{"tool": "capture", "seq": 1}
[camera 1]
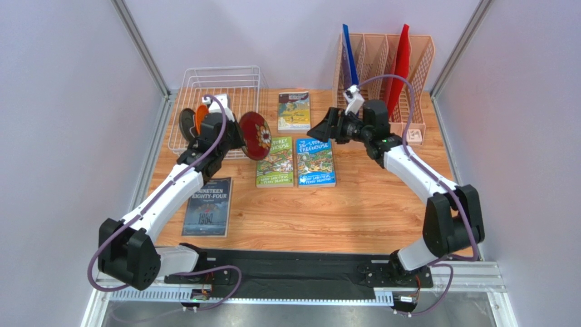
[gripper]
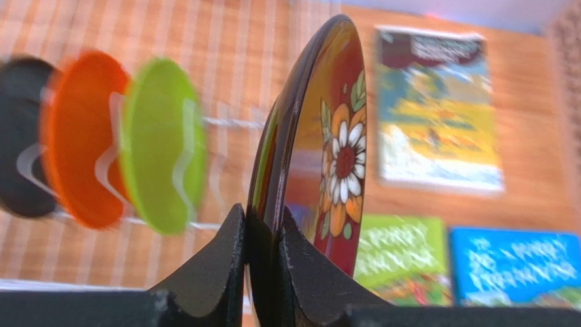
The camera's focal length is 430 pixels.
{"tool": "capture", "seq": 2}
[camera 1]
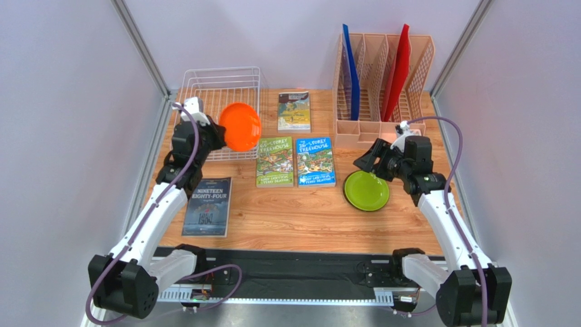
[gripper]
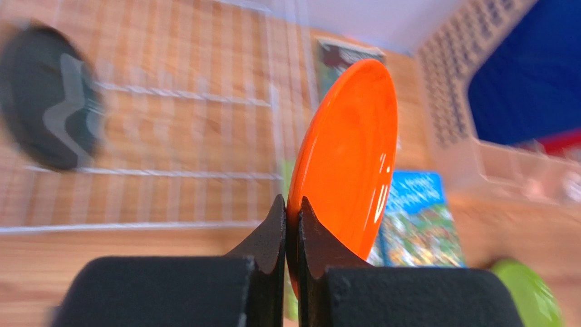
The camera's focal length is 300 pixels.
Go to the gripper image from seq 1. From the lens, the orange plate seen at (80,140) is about 32 cm away.
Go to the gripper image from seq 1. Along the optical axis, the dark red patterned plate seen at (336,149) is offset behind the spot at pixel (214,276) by 12 cm.
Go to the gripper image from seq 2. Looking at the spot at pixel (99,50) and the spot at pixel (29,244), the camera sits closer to the spot at pixel (29,244).
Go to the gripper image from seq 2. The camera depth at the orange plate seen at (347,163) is 21 cm.
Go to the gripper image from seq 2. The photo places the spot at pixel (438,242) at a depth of 44 cm.
